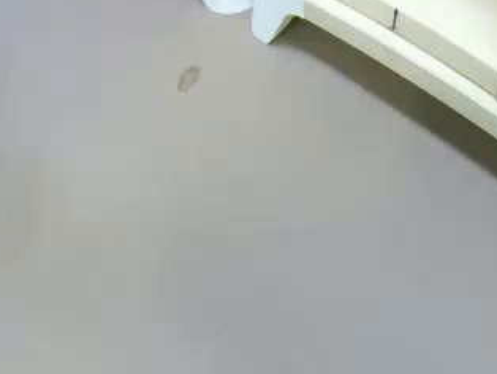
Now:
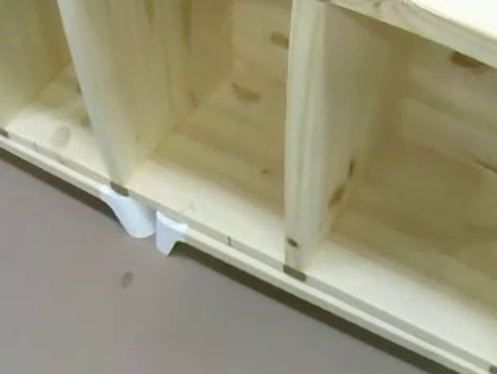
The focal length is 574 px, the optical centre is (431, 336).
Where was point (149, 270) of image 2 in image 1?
[231, 64]
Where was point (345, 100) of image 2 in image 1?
out of view
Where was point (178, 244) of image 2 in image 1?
[290, 24]
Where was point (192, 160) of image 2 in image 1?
out of view
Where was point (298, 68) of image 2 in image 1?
out of view
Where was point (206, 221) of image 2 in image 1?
out of view
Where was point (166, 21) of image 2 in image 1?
out of view
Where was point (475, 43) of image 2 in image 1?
out of view
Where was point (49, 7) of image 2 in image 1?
out of view
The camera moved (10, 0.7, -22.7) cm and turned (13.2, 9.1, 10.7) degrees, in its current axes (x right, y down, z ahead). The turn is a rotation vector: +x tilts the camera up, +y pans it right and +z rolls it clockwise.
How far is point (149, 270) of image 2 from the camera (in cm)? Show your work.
In image 1: (231, 64)
Lens distortion: too large to triangulate
Estimated depth: about 49.6 cm
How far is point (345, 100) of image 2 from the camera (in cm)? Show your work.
In image 1: out of view, so can't triangulate
Estimated depth: about 34.0 cm
